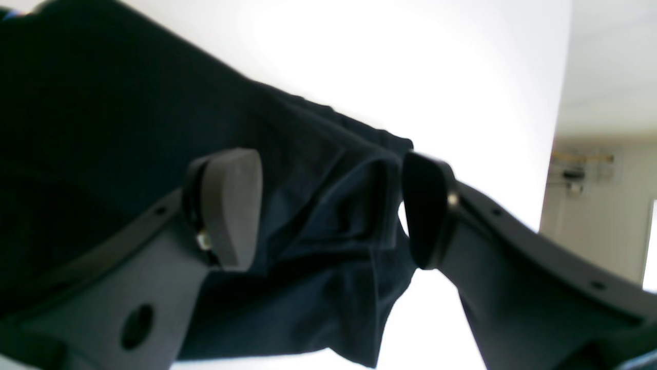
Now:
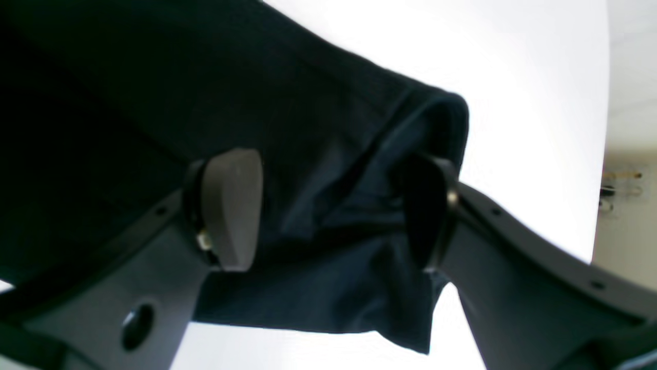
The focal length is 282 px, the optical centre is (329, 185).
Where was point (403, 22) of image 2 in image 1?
[351, 61]
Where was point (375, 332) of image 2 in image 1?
[330, 350]
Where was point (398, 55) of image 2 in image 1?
[347, 93]
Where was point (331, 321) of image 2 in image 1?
[289, 345]
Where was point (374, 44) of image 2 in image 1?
[323, 85]
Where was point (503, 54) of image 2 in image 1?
[453, 81]
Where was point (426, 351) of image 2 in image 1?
[373, 365]
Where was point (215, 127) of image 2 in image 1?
[169, 183]
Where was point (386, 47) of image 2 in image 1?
[335, 86]
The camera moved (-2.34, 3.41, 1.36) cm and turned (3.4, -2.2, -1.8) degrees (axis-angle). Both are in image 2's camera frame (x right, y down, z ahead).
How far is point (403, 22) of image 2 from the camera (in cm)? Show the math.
Match in image 1: (351, 61)
Lens distortion: small
Without the rotation = (351, 61) rotated by (-3.4, 2.2, 1.8) degrees = (365, 81)
Parallax in y = 81 - 22 = 59 px
Pixels from centre = 81 - 185 = -104 px
Depth = (focal length * move down - pixels from centre * move ahead) / parallax = (282 * 3.41 - (-104) * 1.36) / 59 = (961.62 - (-141.44)) / 59 = 1103.06 / 59 = 18.7 cm
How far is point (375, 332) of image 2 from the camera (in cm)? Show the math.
Match in image 1: (330, 350)
Lens distortion: small
Without the rotation = (330, 350) rotated by (-3.4, 2.2, 1.8) degrees = (335, 374)
Parallax in y = 374 - 332 = 42 px
Pixels from centre = 374 - 185 = 189 px
Depth = (focal length * move down - pixels from centre * move ahead) / parallax = (282 * 3.41 - 189 * 1.36) / 42 = (961.62 - 257.04) / 42 = 704.58 / 42 = 16.8 cm
